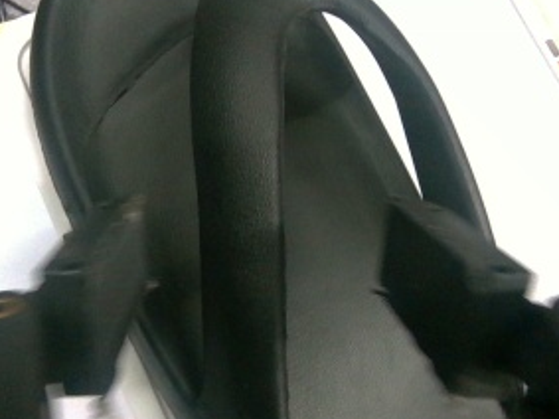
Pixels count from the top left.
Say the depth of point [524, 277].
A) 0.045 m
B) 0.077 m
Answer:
B
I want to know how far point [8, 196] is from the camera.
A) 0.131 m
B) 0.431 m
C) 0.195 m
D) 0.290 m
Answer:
D
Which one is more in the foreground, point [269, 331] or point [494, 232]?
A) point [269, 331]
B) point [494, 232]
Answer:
A
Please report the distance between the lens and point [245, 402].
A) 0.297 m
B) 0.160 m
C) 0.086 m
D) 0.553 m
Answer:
C
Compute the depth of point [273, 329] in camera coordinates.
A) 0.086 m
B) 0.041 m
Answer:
A
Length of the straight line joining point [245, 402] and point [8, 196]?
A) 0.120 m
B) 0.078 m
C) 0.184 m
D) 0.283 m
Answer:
D
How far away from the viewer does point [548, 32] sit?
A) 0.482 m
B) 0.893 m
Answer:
A
